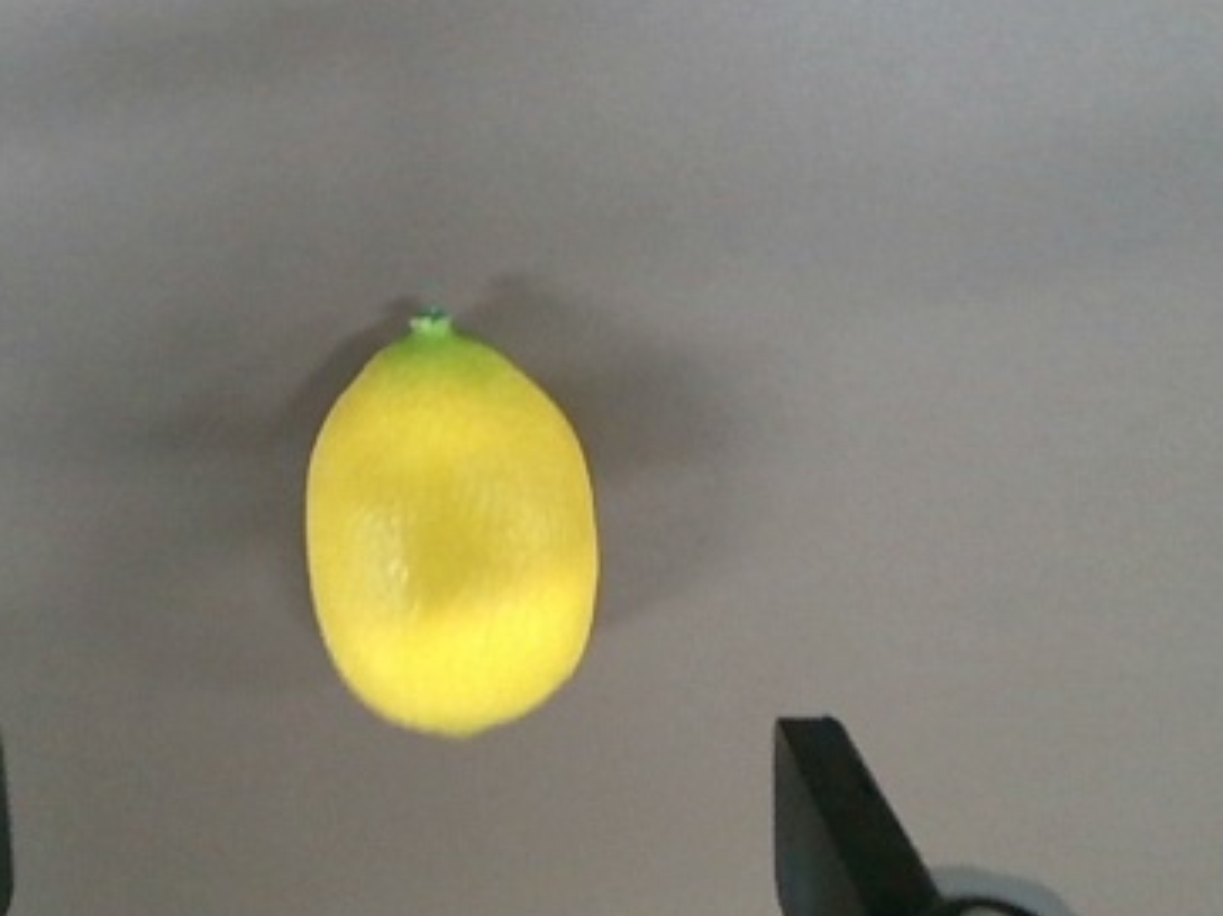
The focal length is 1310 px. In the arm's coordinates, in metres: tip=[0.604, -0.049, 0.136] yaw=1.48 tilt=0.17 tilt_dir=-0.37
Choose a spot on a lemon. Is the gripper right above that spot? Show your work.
Lemon: pixel (453, 543)
Where the gripper would land: (437, 465)
Error right in the image ≈ 0.002 m
Error up in the image ≈ -0.013 m
Image right, in the arm's axes = (cos(yaw), sin(yaw)) = (cos(1.48), sin(1.48)) = (0.091, 0.996)
Image up, in the arm's axes = (-sin(yaw), cos(yaw)) = (-0.996, 0.091)
Move = error right × image right + error up × image up = 0.002 × (0.091, 0.996) + (-0.013) × (-0.996, 0.091) = (0.013, 0.001) m
Goal = tip + move = (0.604, -0.049) + (0.013, 0.001) = (0.617, -0.048) m
Distance to move = √(0.013² + 0.001²) = 0.013 m
Lined up (within 0.02 m)? 0.013 < 0.02, so yes
